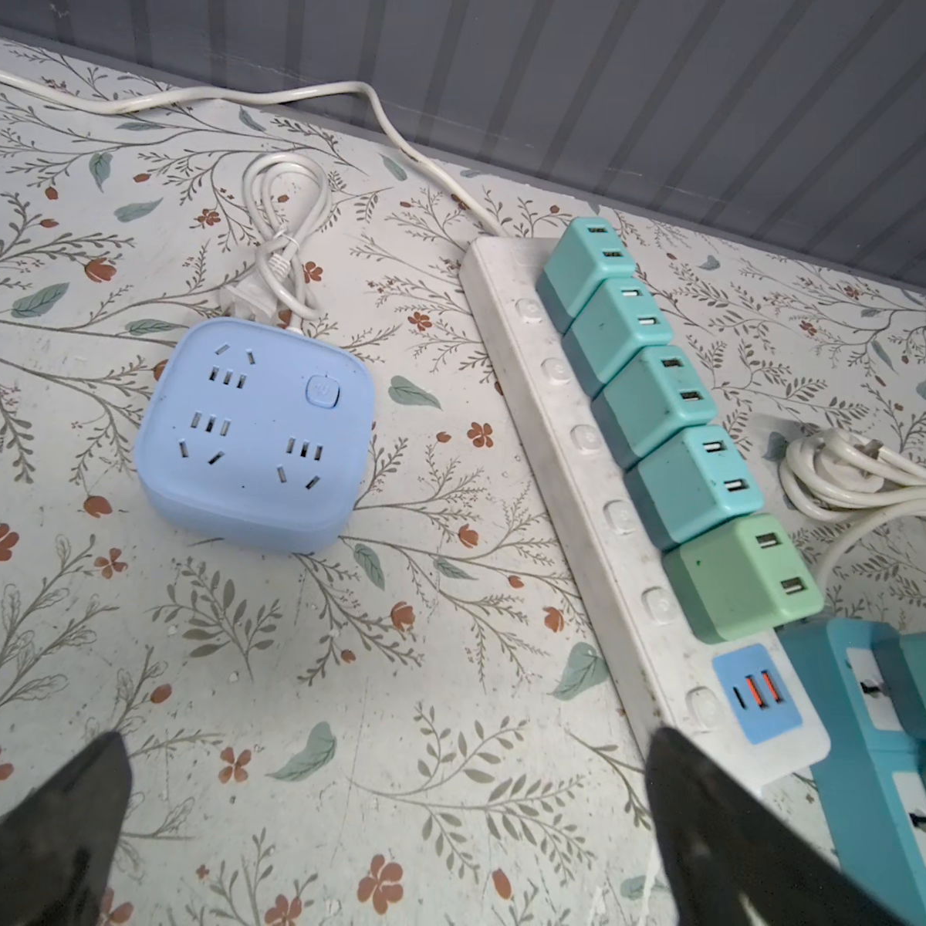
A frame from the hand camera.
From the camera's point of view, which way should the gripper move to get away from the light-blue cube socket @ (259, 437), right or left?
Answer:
right
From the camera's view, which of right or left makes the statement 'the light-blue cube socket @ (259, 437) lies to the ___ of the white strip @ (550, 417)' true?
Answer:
left
